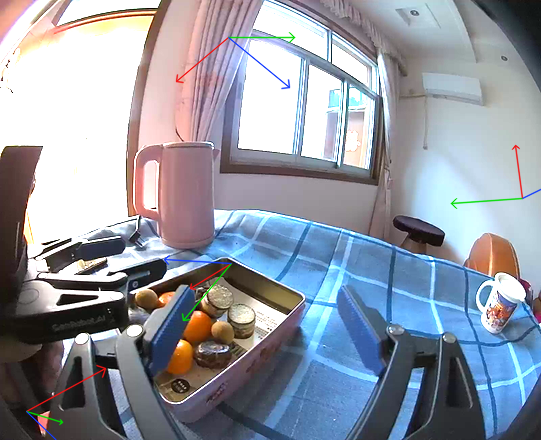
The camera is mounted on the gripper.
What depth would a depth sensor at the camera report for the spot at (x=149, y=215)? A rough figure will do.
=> Around 17 inches.
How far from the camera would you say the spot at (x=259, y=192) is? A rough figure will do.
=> Around 55 inches.
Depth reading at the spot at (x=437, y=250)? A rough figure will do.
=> Around 69 inches.
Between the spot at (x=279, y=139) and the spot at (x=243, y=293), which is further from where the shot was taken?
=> The spot at (x=279, y=139).
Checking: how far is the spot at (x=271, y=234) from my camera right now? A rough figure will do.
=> Around 19 inches.
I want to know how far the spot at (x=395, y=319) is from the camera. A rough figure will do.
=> Around 10 inches.
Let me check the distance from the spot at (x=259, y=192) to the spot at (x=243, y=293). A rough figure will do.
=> Around 45 inches.
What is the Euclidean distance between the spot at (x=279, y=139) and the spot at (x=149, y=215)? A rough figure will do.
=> Around 50 inches.
